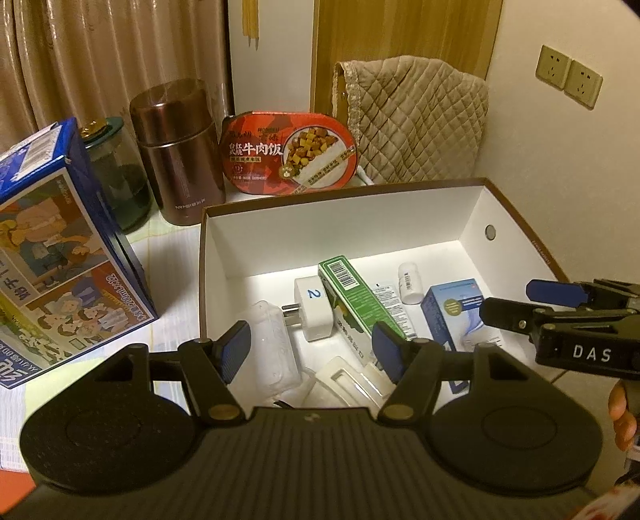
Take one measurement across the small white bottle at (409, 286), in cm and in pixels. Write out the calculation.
Physical span ≈ 5.2 cm
Edges: (406, 262), (413, 305)
Span in pixels = sqrt((413 - 406)^2 + (305 - 262)^2) = 44 px
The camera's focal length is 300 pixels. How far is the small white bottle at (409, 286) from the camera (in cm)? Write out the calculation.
Distance = focal length * physical span / span in pixels = 300 * 5.2 / 44 = 35.5 cm
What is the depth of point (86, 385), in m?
0.06
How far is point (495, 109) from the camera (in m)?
0.61
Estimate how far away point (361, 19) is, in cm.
39.2
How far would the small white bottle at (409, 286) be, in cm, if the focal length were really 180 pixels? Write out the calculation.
Distance = focal length * physical span / span in pixels = 180 * 5.2 / 44 = 21.3 cm
